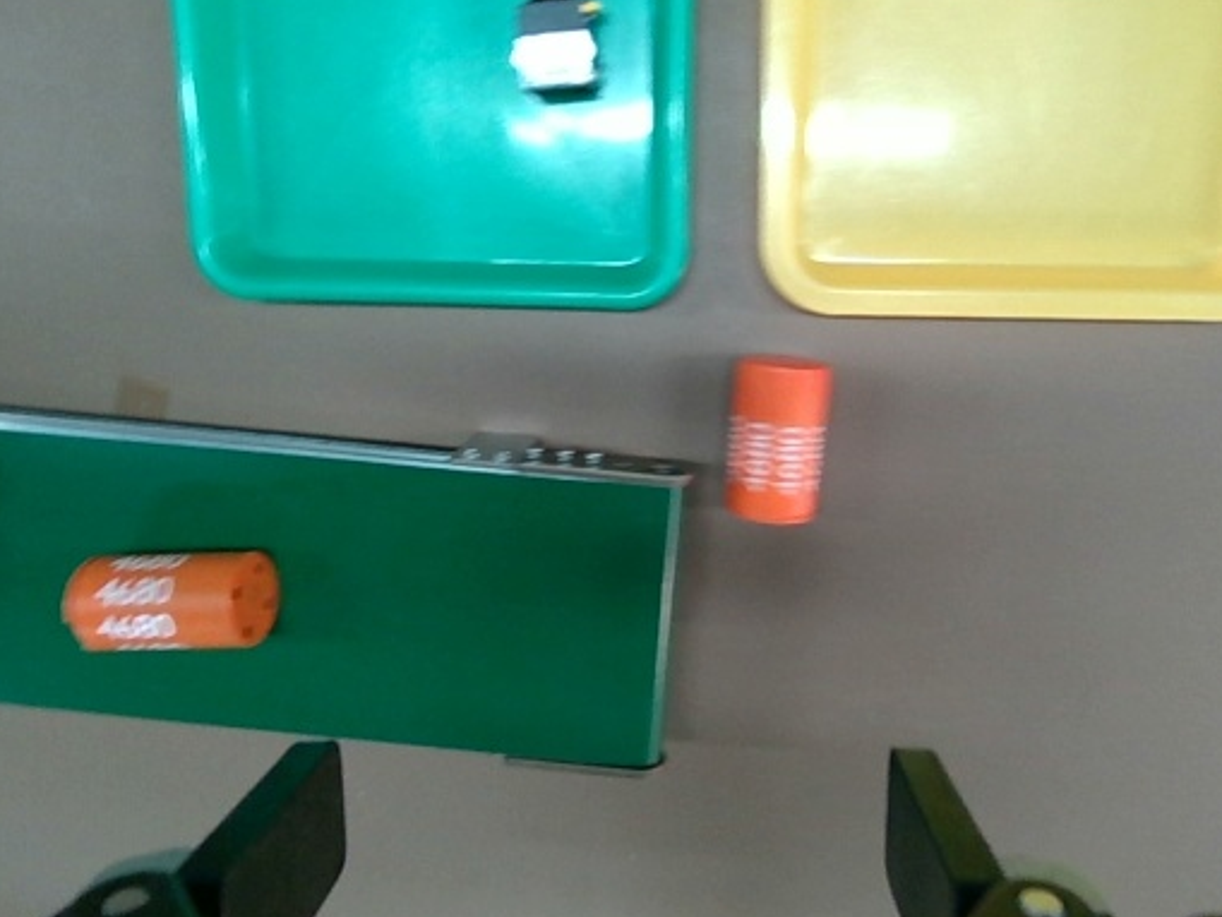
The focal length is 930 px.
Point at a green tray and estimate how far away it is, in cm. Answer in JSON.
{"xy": [373, 159], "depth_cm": 48.1}
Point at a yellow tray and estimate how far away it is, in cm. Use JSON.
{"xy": [1055, 68], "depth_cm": 45.7}
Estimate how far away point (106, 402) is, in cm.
51.4
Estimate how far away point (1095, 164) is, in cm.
46.6
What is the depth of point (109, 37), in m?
0.473
